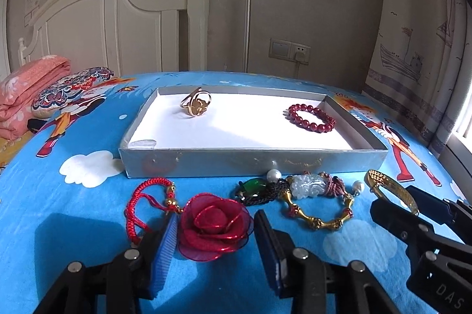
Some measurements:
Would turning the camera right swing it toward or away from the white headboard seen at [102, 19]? away from
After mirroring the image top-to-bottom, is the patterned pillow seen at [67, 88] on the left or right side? left
